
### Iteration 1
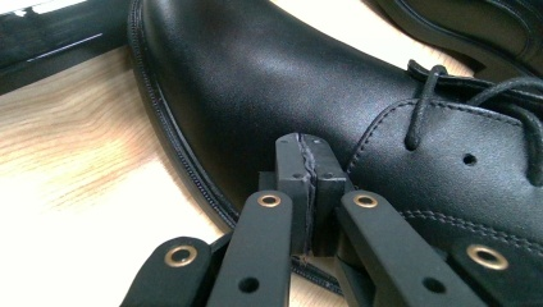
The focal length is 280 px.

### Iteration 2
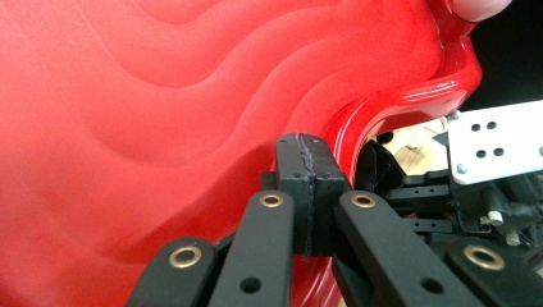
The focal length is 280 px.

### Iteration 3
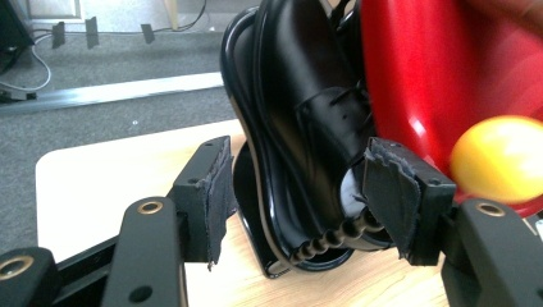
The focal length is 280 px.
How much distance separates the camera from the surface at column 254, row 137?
Looks like 0.290 meters.
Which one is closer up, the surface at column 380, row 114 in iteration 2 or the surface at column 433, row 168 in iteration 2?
It looks like the surface at column 380, row 114 in iteration 2 is nearer.
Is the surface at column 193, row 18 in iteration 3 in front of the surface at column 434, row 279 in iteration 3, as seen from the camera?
no
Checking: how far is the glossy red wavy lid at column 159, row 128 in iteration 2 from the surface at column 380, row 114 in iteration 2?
Roughly 0.106 meters.
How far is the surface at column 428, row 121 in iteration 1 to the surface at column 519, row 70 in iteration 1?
roughly 0.263 meters
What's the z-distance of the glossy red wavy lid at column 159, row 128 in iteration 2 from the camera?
0.125 meters or so.
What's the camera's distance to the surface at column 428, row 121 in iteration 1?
Estimated at 0.091 meters.
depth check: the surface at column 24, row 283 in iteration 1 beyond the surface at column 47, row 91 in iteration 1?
no
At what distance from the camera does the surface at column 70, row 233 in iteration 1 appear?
The surface at column 70, row 233 in iteration 1 sits about 0.113 meters away.
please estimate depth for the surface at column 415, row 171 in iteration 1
About 0.089 meters from the camera.
